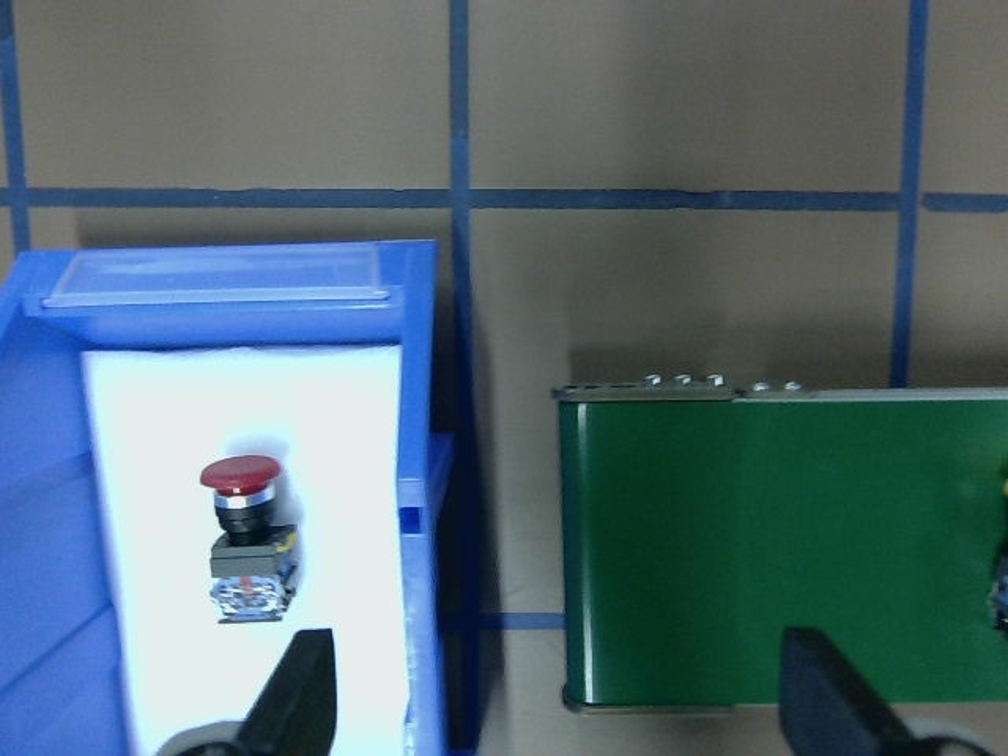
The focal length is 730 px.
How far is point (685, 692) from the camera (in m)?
0.36
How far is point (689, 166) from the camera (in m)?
0.39
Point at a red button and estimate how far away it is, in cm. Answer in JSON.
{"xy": [237, 476], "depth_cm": 34.5}
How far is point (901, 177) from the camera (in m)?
0.39
